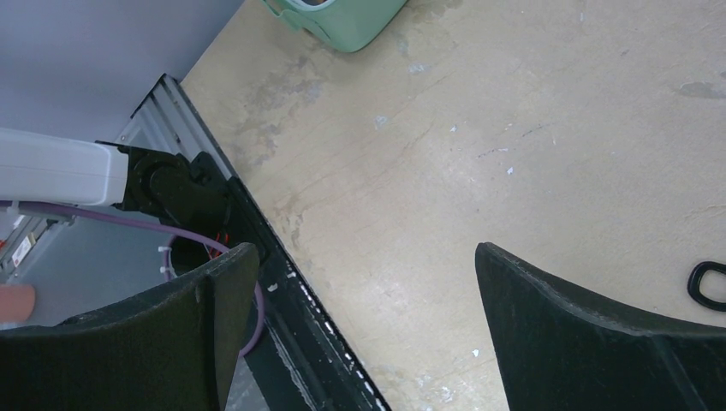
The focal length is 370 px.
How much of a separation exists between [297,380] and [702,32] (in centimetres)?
47.7

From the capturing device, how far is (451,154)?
14.50 inches

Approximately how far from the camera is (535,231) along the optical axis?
0.321m

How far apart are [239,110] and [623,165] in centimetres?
46.0

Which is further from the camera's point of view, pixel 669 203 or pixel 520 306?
pixel 669 203

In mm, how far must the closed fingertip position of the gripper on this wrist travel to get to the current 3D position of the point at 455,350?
225

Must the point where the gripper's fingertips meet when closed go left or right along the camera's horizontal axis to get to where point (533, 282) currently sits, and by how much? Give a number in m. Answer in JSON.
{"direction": "right", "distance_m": 0.046}

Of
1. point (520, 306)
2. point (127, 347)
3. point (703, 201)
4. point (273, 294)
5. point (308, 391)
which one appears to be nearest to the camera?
point (127, 347)

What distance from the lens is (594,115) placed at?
31.8 centimetres

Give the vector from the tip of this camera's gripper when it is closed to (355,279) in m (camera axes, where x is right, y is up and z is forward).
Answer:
(-0.013, -0.055, 0.239)

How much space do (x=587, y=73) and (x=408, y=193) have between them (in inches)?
7.63

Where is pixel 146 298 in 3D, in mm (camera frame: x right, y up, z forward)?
(-54, -21, 89)

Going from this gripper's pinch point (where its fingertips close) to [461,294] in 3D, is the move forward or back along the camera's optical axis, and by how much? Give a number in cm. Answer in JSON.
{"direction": "forward", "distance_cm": 18.8}

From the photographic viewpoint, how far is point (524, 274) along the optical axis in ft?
0.345

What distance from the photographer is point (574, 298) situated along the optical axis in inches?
3.46

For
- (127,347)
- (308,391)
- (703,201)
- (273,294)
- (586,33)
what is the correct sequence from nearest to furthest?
1. (127,347)
2. (703,201)
3. (586,33)
4. (308,391)
5. (273,294)

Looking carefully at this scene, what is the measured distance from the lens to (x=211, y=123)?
541mm

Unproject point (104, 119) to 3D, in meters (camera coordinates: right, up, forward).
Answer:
(-0.437, 0.152, 0.606)

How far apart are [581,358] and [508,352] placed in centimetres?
4.2

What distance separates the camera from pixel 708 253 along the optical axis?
267 mm

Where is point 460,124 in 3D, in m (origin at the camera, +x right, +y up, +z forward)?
(0.090, 0.087, 0.371)

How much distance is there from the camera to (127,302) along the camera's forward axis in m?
0.088

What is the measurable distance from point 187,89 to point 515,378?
62.8cm

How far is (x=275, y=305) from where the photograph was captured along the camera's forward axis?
0.421 m

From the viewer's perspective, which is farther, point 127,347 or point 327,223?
point 327,223

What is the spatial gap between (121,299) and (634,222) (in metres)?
0.640
